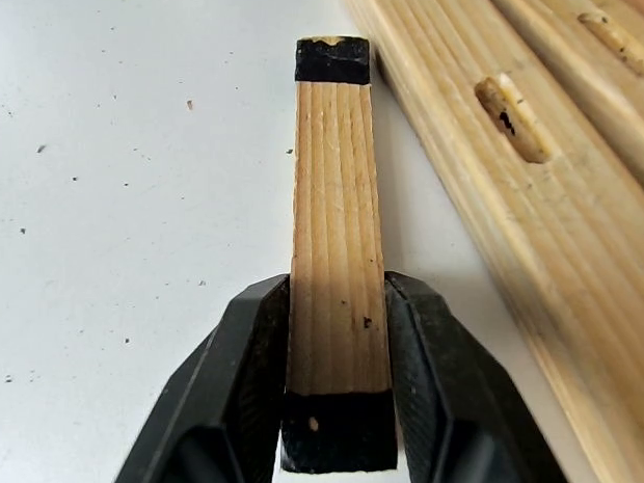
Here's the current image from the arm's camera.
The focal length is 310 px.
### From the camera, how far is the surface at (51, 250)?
11.3 centimeters

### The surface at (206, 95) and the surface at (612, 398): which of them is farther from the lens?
The surface at (206, 95)

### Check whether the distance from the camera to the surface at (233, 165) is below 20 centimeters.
Yes

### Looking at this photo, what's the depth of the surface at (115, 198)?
12.1 centimeters

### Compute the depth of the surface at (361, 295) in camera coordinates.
9.0 centimeters

